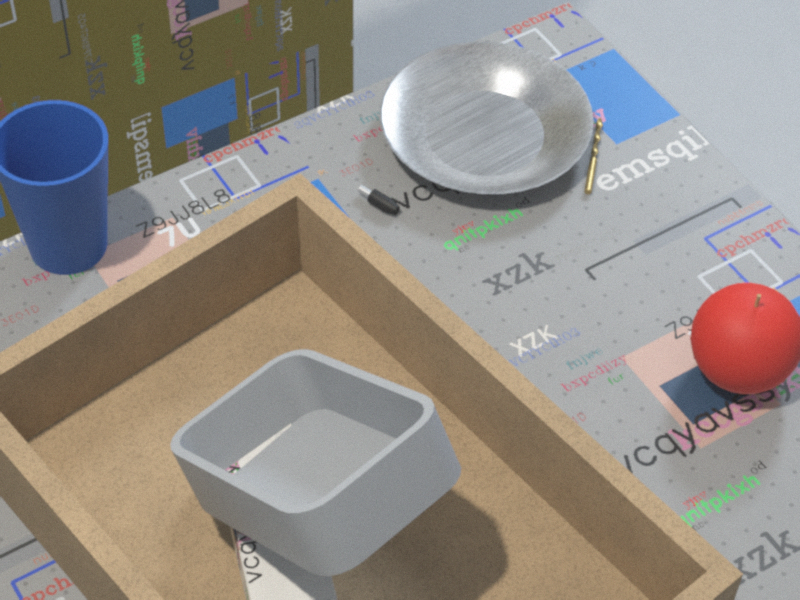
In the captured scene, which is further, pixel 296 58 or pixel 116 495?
pixel 296 58

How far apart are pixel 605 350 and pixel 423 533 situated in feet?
0.600

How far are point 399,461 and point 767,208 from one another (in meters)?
0.420

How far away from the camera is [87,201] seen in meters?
1.117

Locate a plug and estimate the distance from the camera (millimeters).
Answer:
[380, 200], 1205 millimeters

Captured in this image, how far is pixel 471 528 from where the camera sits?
1.052 meters

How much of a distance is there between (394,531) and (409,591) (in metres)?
0.109

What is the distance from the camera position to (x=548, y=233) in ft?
3.945

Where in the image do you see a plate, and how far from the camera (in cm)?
(486, 117), 126.4 cm

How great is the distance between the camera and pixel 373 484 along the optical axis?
0.912 meters

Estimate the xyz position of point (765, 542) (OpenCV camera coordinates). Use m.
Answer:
(0.217, 0.144, 1.053)

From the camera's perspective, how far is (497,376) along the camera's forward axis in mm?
1033

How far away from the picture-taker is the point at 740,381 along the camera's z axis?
1.087 metres

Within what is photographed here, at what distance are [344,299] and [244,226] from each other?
0.283ft

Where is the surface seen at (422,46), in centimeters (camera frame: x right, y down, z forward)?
(3.0, -33.6, 235.5)

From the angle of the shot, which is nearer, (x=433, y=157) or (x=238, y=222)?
(x=238, y=222)

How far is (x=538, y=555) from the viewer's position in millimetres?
1041

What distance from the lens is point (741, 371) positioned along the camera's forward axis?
3.548 ft

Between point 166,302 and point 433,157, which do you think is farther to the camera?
point 433,157
